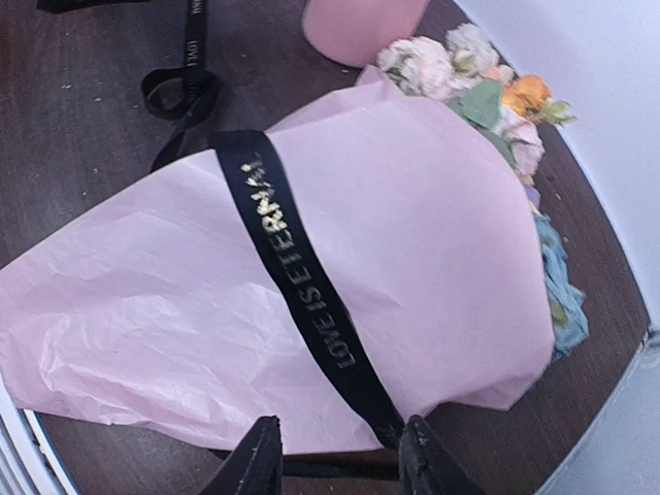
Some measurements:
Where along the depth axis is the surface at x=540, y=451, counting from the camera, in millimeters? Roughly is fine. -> 286mm from the camera.
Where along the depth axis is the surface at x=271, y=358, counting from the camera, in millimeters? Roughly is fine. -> 178mm from the camera.
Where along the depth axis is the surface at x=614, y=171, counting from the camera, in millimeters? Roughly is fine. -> 399mm from the camera.
